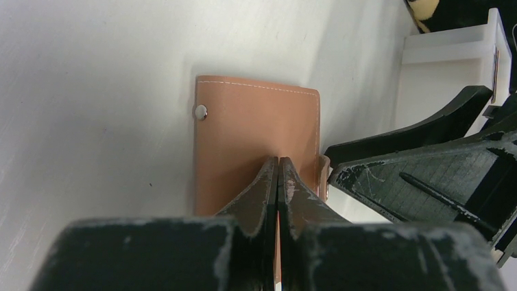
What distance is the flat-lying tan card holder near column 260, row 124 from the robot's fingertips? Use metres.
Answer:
0.022 meters
